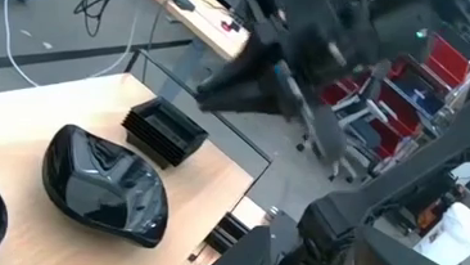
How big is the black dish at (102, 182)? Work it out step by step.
Physical span ≈ 8.6 cm
Opposite edges: (44, 159), (167, 215)
Apparent span = √((167 − 44)² + (215 − 159)²) = 135 px
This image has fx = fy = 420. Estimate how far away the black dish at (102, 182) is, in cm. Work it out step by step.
Depth = focal length × physical span ÷ apparent span = 420 × 8.6 ÷ 135 = 26.8 cm
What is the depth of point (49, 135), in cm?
32.0
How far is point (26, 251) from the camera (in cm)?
23.6
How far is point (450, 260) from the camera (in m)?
3.387
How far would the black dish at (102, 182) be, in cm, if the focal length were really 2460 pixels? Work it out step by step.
Depth = focal length × physical span ÷ apparent span = 2460 × 8.6 ÷ 135 = 156.7 cm
